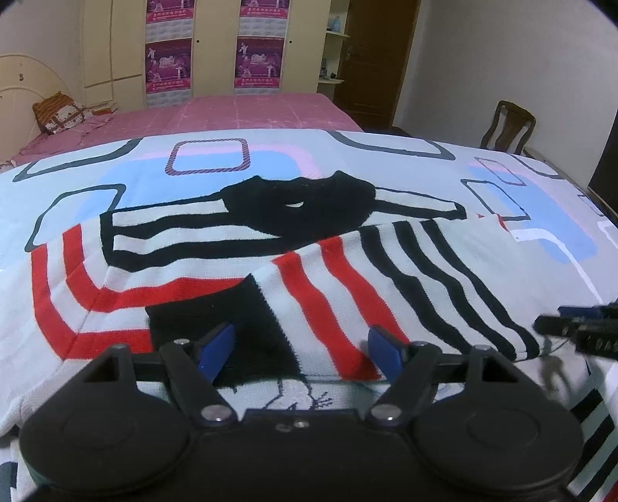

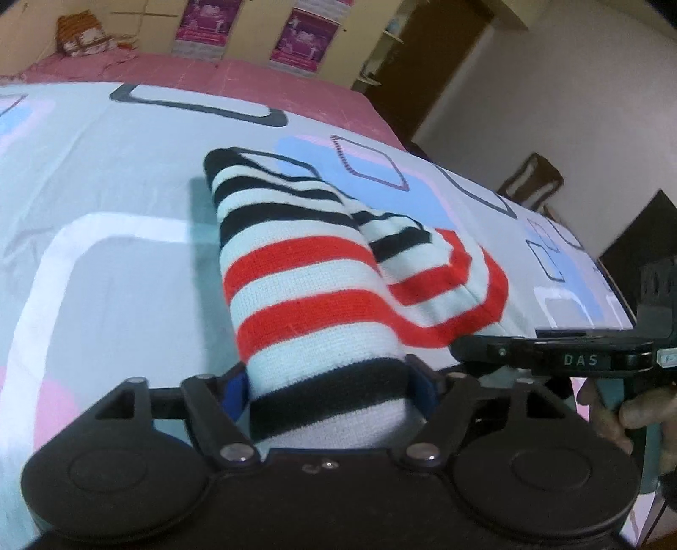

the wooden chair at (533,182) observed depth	2000 millimetres
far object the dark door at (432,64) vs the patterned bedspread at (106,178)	the dark door
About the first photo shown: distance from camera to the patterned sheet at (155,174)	293 millimetres
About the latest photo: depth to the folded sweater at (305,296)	130 millimetres
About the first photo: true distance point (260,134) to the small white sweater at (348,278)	316 millimetres
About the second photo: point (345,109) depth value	1358 millimetres
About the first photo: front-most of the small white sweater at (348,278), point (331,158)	the small white sweater at (348,278)
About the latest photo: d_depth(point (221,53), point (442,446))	1579 millimetres
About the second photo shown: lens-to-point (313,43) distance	1786 millimetres
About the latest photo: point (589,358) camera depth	115 millimetres
